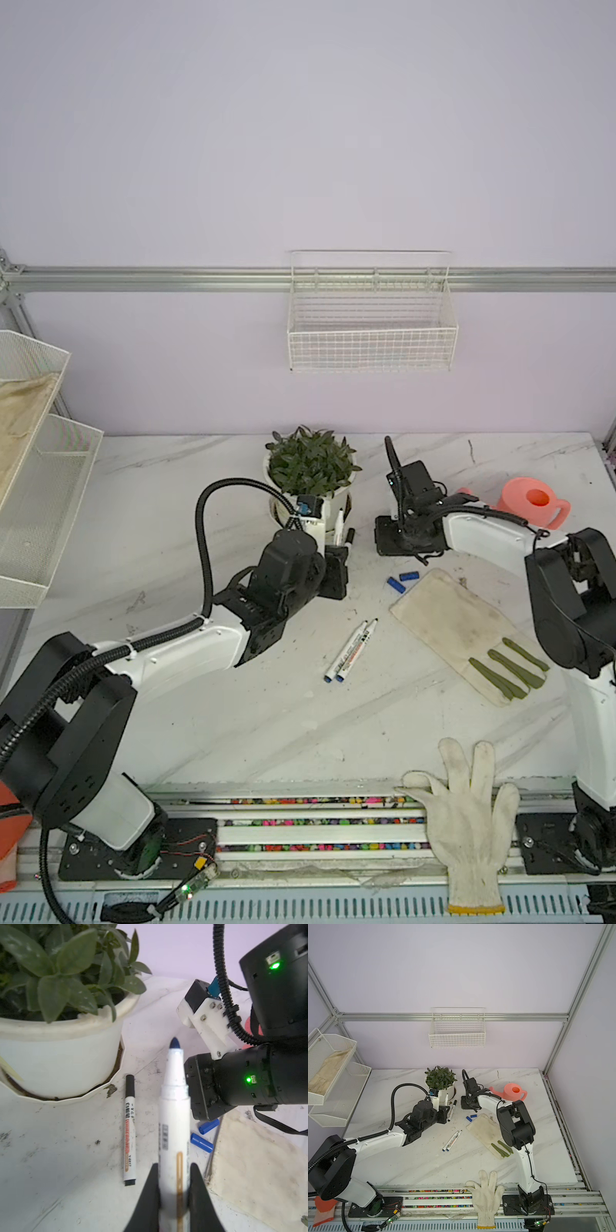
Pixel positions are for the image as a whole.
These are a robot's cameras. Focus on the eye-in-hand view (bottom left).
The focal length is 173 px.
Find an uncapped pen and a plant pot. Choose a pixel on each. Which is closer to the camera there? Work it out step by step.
Uncapped pen: pixel (174, 1094), depth ≈ 6.7 cm
Plant pot: pixel (51, 1057), depth ≈ 14.7 cm
Depths: 6.7 < 14.7
Closer to the camera: uncapped pen
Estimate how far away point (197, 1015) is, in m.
0.203
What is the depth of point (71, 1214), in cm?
17.6
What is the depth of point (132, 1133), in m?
0.223
